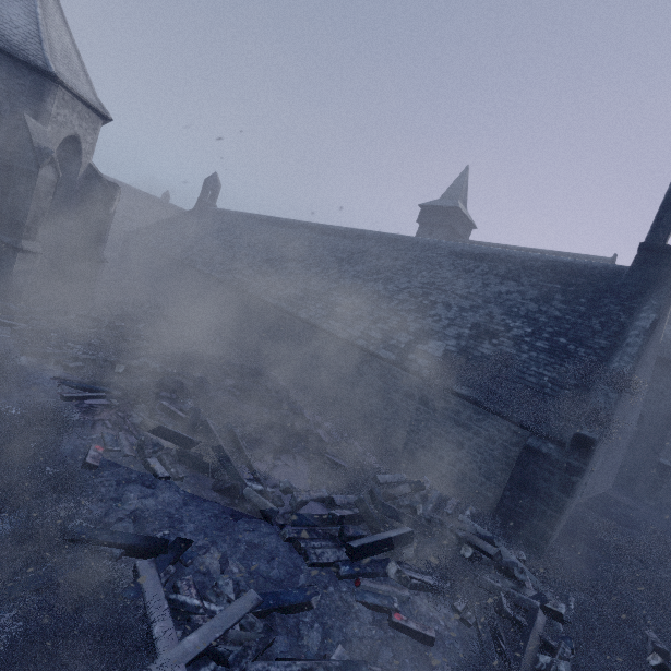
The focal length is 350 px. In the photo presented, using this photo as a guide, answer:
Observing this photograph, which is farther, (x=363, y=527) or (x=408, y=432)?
(x=408, y=432)

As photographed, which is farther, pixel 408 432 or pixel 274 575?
pixel 408 432

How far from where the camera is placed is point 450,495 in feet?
30.9

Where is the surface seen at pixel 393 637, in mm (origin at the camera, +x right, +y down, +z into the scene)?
(808, 4200, 4807)

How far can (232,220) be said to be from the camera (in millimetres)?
33488

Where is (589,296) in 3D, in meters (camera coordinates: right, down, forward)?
(9.01, -1.39, 12.24)

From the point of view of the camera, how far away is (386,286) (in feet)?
53.0

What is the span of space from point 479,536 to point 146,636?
6466mm

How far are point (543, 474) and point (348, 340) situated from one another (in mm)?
7501

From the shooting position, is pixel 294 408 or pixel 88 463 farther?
pixel 294 408

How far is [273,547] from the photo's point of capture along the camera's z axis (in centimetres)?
567

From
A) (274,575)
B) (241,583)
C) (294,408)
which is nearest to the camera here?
(241,583)

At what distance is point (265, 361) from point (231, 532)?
11.0 metres

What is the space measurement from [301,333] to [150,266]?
2285 cm

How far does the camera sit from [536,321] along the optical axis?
38.8ft

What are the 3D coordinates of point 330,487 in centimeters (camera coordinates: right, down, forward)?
(-11, 326, 748)

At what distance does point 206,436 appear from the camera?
746 cm

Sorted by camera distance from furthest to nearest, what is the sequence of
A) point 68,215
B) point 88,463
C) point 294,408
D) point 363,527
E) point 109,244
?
point 109,244 > point 68,215 > point 294,408 > point 363,527 > point 88,463

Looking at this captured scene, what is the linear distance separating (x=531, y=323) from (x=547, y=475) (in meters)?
5.50

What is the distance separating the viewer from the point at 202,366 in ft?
38.3

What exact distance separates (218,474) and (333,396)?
23.2 feet

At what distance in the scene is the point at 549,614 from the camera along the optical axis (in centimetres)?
568

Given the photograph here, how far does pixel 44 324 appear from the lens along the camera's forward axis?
11.6 metres
